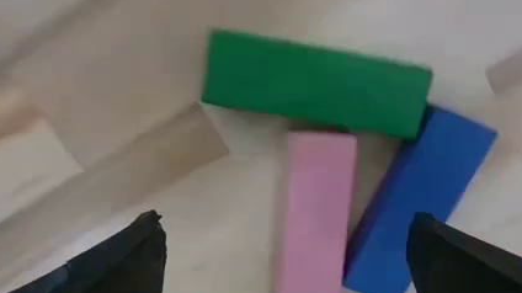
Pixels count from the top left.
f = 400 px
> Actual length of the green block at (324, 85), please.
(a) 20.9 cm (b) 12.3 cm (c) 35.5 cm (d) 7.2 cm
d
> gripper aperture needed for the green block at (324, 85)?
2.3 cm
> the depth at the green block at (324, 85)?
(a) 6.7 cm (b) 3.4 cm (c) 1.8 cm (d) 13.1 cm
d
